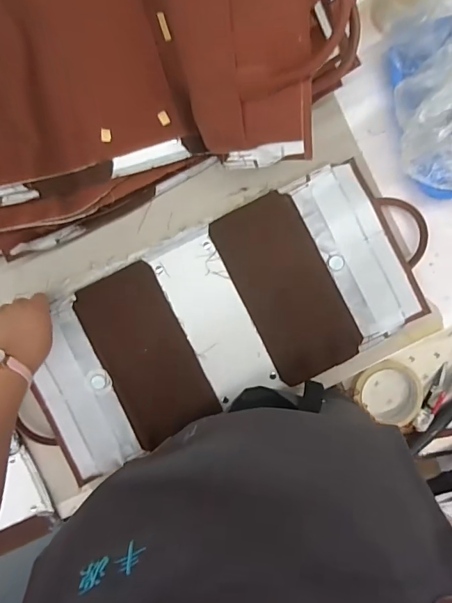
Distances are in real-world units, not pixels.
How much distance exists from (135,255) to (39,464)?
322 millimetres

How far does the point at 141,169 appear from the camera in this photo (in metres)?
0.525

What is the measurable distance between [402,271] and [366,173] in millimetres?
142

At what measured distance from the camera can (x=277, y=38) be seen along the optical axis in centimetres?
41.1

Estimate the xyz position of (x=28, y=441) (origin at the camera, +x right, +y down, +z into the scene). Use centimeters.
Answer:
(-27.6, 19.5, 58.6)

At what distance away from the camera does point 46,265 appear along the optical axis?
577mm

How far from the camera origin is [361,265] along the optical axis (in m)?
0.572

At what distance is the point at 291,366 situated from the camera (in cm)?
58.0

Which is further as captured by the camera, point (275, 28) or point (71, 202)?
point (71, 202)

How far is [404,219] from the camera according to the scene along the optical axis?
0.571m

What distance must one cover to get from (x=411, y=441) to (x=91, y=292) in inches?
19.62

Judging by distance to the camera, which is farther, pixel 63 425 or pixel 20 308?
pixel 63 425

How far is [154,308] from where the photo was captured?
22.95 inches

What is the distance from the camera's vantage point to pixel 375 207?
1.843ft

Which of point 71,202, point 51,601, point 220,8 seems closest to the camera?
point 51,601

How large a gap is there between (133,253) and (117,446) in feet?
0.883

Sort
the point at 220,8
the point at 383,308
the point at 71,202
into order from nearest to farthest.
the point at 220,8 → the point at 71,202 → the point at 383,308

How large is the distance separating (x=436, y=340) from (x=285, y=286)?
23.2 cm

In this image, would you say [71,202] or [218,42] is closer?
[218,42]

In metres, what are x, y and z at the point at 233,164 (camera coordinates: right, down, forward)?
(0.010, -0.163, 0.501)

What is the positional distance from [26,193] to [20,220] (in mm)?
33

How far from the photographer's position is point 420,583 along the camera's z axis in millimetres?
192

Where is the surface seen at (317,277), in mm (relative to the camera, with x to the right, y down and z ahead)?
(125, -33, 576)
